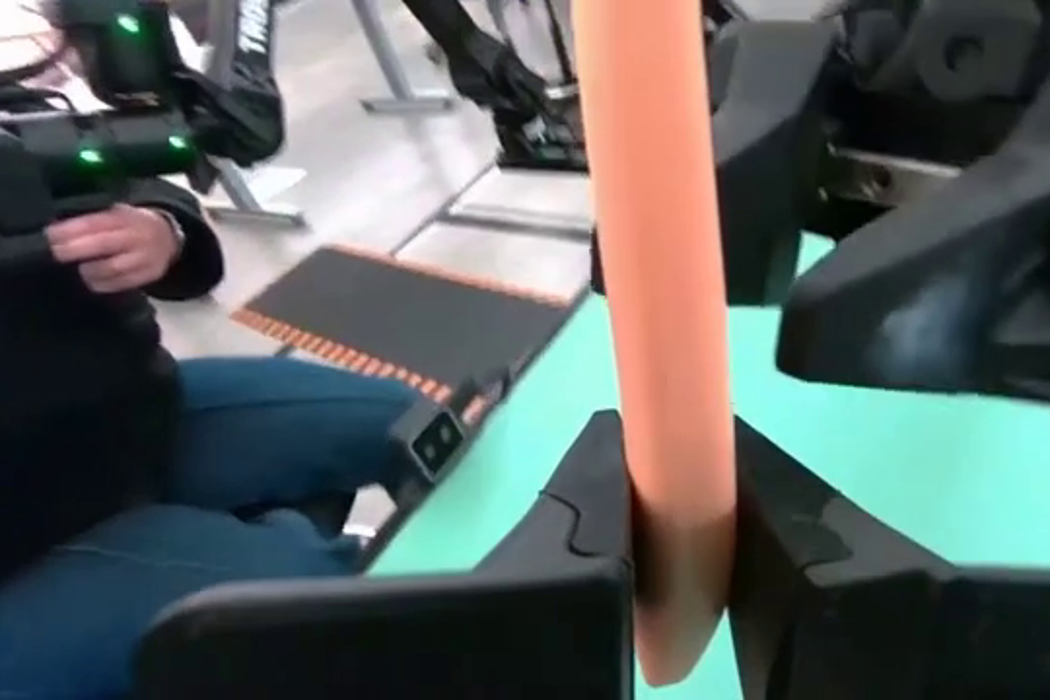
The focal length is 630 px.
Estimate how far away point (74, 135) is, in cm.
47.2
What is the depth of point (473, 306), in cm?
232.8
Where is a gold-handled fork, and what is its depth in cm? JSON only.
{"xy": [654, 234], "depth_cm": 6.3}
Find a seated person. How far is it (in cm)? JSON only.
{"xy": [119, 391], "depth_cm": 67.2}
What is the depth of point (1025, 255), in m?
0.09
